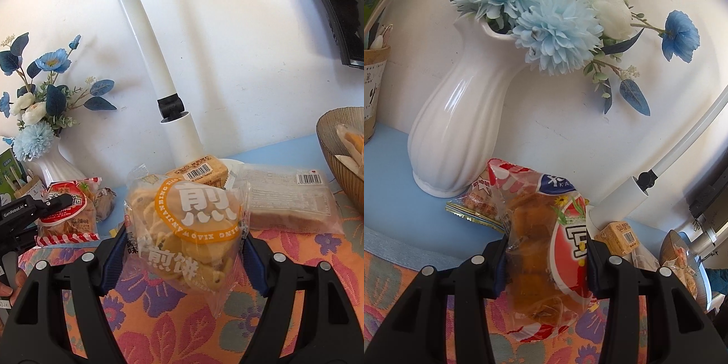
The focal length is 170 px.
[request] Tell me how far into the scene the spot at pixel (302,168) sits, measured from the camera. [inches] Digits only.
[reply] 6.8
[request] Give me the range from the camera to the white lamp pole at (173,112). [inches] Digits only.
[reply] 8.5
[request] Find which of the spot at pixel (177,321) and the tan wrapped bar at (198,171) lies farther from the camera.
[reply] tan wrapped bar at (198,171)
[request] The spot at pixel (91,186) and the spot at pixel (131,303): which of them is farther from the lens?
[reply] spot at pixel (91,186)
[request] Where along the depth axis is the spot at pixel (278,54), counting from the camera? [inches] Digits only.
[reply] 8.3
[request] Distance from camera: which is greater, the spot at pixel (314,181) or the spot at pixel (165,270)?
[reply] spot at pixel (314,181)
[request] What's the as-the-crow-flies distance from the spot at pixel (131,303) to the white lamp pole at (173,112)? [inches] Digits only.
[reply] 9.2
